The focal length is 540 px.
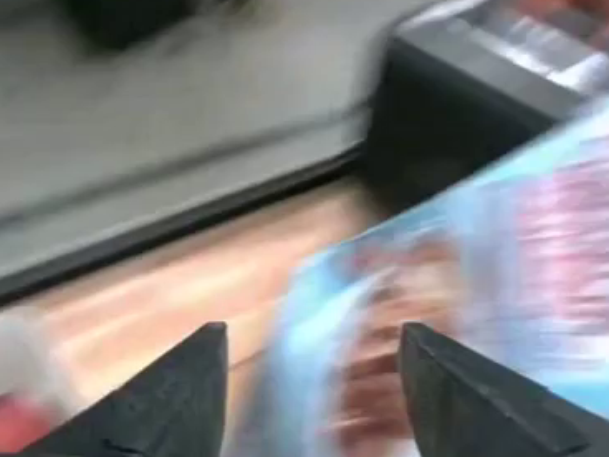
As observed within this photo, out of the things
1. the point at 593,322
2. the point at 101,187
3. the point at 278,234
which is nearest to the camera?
the point at 593,322

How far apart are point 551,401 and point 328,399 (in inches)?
9.12

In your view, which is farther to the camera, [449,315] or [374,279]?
[374,279]

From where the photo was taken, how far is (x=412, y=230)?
0.35m

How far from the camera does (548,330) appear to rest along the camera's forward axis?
0.23 metres

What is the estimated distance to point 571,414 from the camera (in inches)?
2.71

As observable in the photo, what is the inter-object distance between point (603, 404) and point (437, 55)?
269 mm

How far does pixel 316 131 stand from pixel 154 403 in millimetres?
2000

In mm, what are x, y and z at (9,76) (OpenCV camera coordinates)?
(-1213, -622, 2131)

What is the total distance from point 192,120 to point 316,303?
1771mm

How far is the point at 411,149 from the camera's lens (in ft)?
1.40

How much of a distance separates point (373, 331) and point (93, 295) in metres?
0.23

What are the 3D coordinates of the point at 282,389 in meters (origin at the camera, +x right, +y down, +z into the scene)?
(-0.014, 0.096, 0.314)

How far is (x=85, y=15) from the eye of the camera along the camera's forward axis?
2.20m

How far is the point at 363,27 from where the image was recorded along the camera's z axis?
266.8 centimetres

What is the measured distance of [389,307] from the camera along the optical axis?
1.061 feet

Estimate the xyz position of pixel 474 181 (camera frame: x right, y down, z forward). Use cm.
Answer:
(10.2, -2.8, 33.6)

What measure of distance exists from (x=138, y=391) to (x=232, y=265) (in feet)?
1.26

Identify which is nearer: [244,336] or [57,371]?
[57,371]

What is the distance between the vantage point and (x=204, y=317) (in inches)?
16.30

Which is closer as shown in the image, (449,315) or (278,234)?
(449,315)

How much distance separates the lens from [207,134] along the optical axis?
1954 millimetres

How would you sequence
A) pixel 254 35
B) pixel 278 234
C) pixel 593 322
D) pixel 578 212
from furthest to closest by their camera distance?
pixel 254 35, pixel 278 234, pixel 578 212, pixel 593 322
